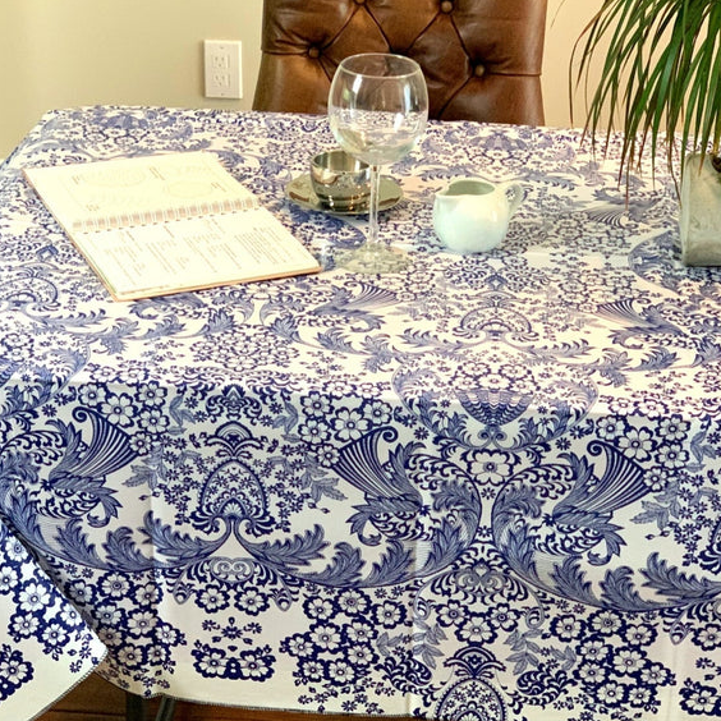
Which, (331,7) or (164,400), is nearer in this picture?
(164,400)

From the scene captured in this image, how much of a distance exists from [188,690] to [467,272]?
471 mm

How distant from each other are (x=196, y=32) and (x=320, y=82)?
0.82m

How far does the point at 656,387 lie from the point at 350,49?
1112mm

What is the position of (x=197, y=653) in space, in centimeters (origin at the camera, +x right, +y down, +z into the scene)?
(-15, 26, 115)

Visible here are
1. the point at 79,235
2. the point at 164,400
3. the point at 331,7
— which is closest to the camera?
the point at 164,400

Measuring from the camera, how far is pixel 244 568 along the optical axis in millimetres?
1101

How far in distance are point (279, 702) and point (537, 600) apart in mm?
256

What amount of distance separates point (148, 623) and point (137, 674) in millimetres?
63

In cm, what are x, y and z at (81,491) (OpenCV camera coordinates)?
(-23, 11, 107)

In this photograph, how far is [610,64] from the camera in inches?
46.6

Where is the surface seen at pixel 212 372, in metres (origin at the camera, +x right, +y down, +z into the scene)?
(-0.12, 0.01, 1.04)

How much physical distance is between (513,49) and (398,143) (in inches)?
34.1

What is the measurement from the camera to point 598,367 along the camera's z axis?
1074mm

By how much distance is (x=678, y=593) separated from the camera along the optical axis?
108 centimetres

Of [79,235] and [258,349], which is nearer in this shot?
[258,349]

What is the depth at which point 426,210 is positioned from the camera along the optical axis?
1406 millimetres

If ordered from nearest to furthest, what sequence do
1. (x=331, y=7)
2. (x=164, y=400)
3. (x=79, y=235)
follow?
(x=164, y=400) < (x=79, y=235) < (x=331, y=7)

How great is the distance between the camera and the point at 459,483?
3.45 feet

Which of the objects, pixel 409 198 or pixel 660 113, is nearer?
pixel 660 113

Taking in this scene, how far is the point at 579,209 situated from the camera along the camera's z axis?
142cm

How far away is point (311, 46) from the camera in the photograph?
6.62 feet

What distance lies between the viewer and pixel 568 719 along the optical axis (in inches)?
45.5
